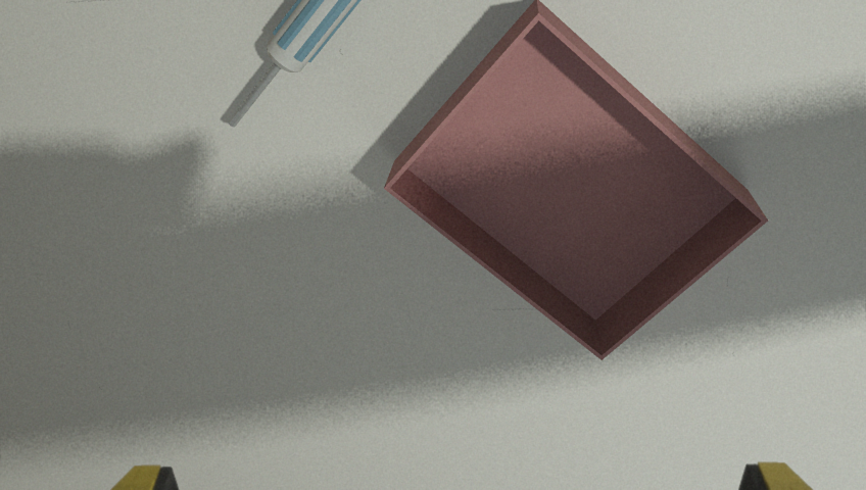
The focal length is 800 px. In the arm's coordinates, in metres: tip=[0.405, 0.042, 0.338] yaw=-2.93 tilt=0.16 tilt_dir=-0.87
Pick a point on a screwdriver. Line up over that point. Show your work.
Screwdriver: pixel (298, 41)
Spot straight below the gripper: (495, 63)
Error right in the image ≈ -0.097 m
Error up in the image ≈ 0.016 m
Image right, in the arm's axes = (cos(yaw), sin(yaw)) = (cos(-2.93), sin(-2.93)) = (-0.978, -0.210)
Image up, in the arm's axes = (-sin(yaw), cos(yaw)) = (0.210, -0.978)
Move = error right × image right + error up × image up = -0.097 × (-0.978, -0.210) + 0.016 × (0.210, -0.978) = (0.098, 0.005) m
New position = tip + move = (0.405, 0.042) + (0.098, 0.005) = (0.503, 0.047) m
Distance to move = √(0.098² + 0.005²) = 0.098 m
Lined up to begin with (within 0.02 m)? 0.098 ≥ 0.02, so no
